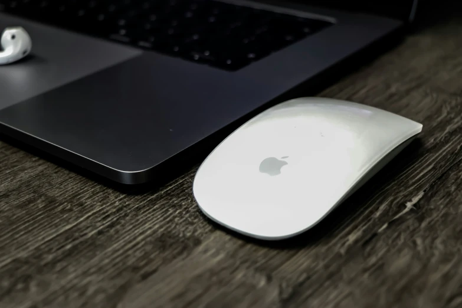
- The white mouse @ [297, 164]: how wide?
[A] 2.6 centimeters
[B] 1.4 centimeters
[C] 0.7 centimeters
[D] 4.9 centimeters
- [D]
